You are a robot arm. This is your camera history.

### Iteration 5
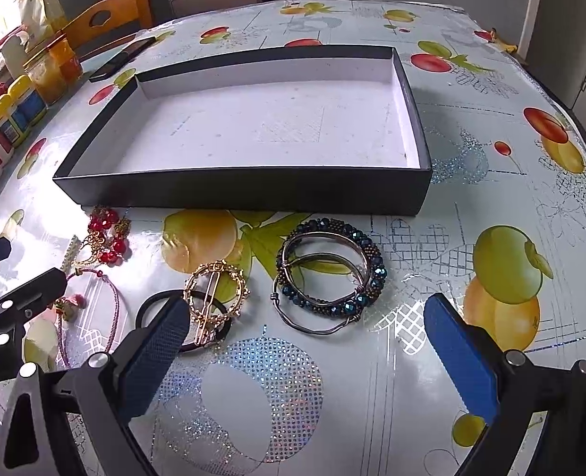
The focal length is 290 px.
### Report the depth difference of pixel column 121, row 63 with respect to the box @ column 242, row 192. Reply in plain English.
Roughly 24.0 cm.

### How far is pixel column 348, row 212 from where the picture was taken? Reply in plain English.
It's about 17.6 cm away.

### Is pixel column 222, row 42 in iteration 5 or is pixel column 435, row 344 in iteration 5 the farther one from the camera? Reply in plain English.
Pixel column 222, row 42 in iteration 5 is farther.

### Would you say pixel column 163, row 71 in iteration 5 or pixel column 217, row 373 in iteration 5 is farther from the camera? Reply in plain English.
Looks like pixel column 163, row 71 in iteration 5.


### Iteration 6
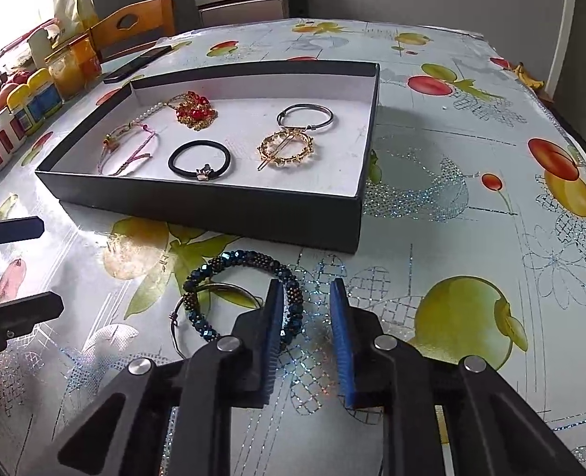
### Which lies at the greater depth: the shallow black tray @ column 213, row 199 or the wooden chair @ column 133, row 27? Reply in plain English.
I'd go with the wooden chair.

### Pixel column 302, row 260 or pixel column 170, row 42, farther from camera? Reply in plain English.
Pixel column 170, row 42 is more distant.

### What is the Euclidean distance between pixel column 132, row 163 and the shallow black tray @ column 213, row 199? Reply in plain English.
I'd say 14.2 cm.


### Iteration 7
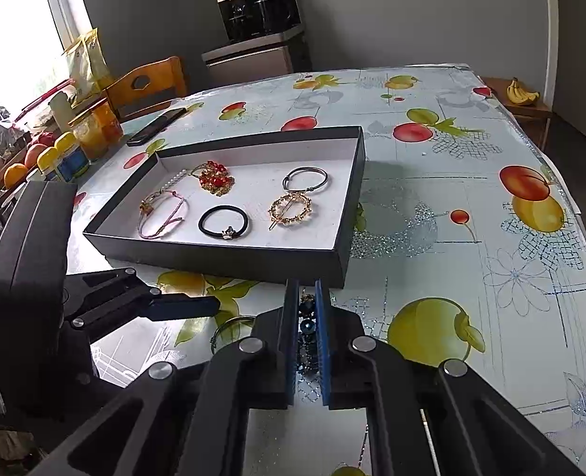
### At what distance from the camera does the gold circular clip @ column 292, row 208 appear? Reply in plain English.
Maybe 27.0 cm.

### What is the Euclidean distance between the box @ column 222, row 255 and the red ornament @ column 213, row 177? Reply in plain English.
Close to 15.7 cm.

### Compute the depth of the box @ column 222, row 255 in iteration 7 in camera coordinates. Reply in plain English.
Maybe 20.9 cm.


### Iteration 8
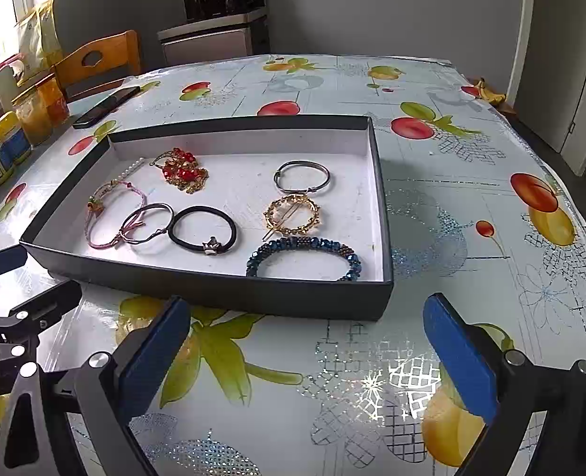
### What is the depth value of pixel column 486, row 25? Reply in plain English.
The depth is 87.4 cm.

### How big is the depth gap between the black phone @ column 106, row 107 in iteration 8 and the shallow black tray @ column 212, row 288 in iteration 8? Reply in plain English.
Something like 29.7 cm.

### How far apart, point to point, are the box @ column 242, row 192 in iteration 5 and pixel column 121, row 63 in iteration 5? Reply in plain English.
They're about 49.0 cm apart.

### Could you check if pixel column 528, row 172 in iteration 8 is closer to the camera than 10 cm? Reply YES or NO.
NO

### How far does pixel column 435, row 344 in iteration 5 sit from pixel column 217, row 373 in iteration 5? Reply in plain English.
I'd say 10.7 cm.

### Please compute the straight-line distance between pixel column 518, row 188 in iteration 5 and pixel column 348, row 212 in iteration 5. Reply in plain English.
Around 13.7 cm.

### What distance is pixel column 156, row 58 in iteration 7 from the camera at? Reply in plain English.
Somewhere near 115.8 cm.

